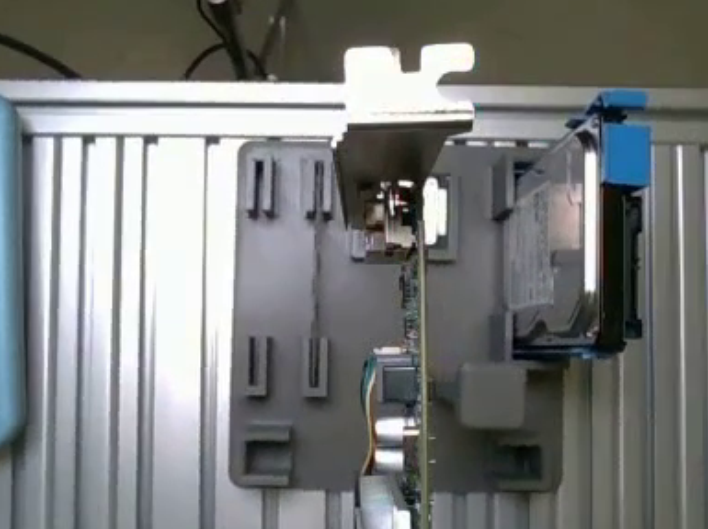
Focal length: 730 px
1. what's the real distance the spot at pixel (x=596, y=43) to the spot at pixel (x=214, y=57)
69.7 cm
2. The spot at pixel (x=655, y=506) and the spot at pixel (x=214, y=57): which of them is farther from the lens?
the spot at pixel (x=214, y=57)
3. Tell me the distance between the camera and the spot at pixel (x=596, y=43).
136.4 cm
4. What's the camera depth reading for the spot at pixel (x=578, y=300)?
32.1 cm
